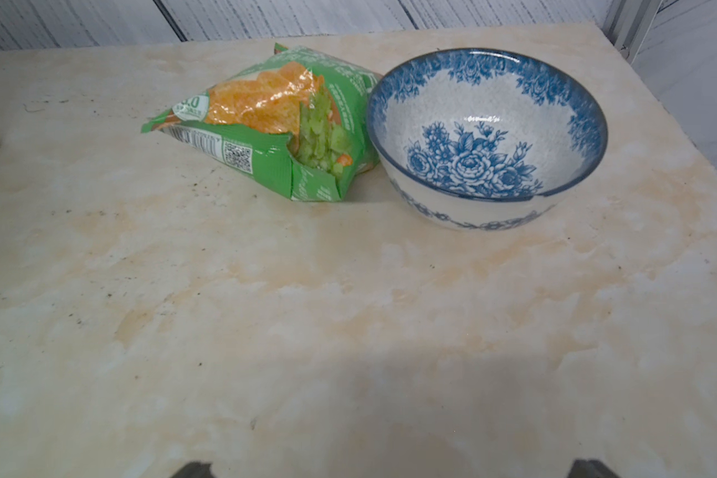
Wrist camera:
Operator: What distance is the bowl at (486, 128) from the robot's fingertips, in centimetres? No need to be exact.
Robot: 19 centimetres
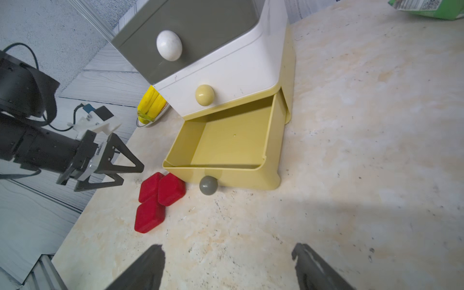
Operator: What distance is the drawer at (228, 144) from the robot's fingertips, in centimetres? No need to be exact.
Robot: 23 centimetres
